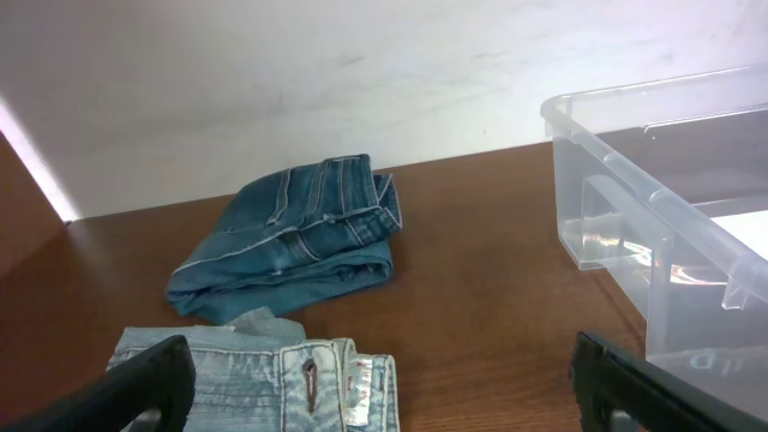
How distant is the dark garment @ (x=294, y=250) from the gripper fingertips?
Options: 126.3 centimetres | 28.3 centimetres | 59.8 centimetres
28.3 centimetres
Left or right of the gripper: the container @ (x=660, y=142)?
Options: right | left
right
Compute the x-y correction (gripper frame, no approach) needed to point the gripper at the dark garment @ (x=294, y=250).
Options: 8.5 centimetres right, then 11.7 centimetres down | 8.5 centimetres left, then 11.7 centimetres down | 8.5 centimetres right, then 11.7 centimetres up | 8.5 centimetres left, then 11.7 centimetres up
8.5 centimetres left, then 11.7 centimetres down
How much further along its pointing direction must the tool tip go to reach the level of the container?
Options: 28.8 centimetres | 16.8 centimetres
28.8 centimetres
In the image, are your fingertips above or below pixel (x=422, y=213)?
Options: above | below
below
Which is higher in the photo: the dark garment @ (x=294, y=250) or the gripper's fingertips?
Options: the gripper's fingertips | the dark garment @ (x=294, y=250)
the dark garment @ (x=294, y=250)
